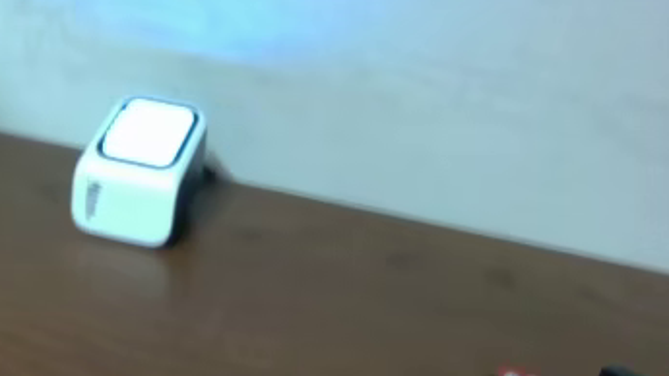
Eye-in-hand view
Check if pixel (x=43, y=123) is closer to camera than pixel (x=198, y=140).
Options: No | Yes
No
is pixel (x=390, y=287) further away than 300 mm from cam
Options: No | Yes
Yes
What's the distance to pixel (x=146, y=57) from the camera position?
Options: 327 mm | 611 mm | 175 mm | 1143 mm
611 mm
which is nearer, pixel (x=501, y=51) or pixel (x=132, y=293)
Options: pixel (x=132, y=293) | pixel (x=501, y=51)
pixel (x=132, y=293)
